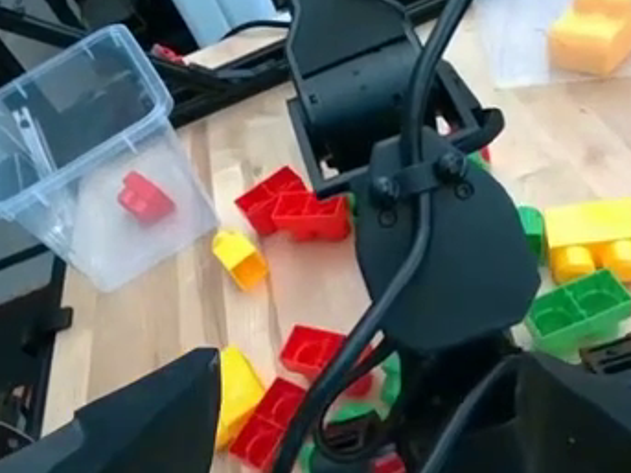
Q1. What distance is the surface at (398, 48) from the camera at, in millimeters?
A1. roughly 266 mm

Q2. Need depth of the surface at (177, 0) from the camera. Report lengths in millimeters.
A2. roughly 2352 mm

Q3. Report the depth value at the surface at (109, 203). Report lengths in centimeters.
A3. roughly 53.9 cm

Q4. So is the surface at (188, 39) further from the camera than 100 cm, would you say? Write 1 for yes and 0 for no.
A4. 1

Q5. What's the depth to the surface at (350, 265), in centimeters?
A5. roughly 52.1 cm

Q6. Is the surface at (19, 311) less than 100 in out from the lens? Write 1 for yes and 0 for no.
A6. 1

